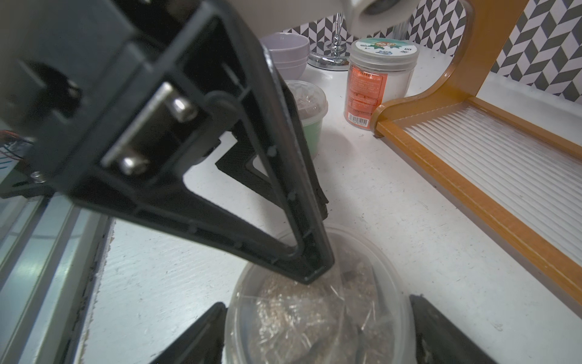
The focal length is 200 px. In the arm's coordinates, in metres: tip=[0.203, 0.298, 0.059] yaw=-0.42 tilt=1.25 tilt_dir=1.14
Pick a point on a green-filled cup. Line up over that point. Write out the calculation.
Green-filled cup: pixel (309, 120)
Going straight down, the gripper lands at: (312, 306)
Gap right in the picture ≈ 0.001 m
Gap up in the picture ≈ 0.154 m
Picture right, in the arm's axes = (cos(yaw), sin(yaw)) = (cos(-0.42), sin(-0.42)) = (0.913, -0.408)
Picture up, in the arm's axes = (-sin(yaw), cos(yaw)) = (0.408, 0.913)
Move = gap right · picture right + gap up · picture up = 0.001 · (0.913, -0.408) + 0.154 · (0.408, 0.913) = (0.064, 0.140) m
Goal = tip + move = (0.203, 0.298) + (0.064, 0.140) = (0.267, 0.438) m
Length of the move = √(0.064² + 0.140²) = 0.154 m
Lined up before the move (within 0.02 m)? 0.154 ≥ 0.02, so no
